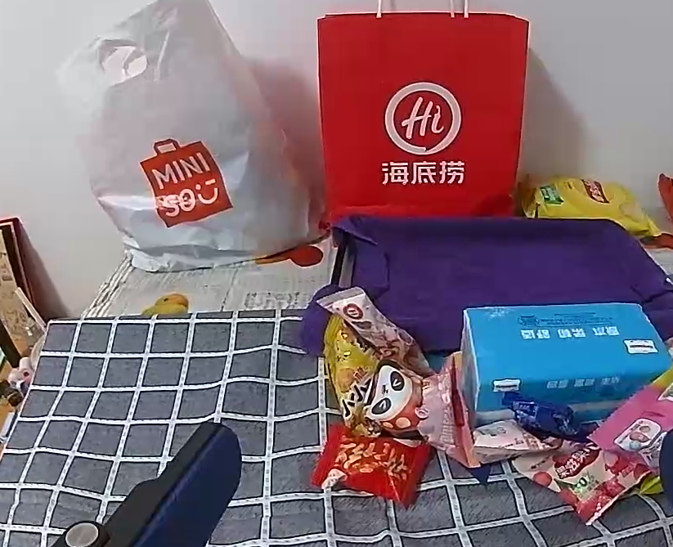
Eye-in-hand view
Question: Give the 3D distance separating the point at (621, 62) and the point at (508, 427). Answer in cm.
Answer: ~54.5 centimeters

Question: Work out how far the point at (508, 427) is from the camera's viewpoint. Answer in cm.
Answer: ~31.7 centimeters

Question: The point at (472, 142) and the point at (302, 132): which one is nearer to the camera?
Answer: the point at (472, 142)

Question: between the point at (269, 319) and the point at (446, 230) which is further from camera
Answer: the point at (446, 230)

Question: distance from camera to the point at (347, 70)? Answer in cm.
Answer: ~51.4 centimeters

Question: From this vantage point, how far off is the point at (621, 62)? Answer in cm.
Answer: ~56.9 centimeters

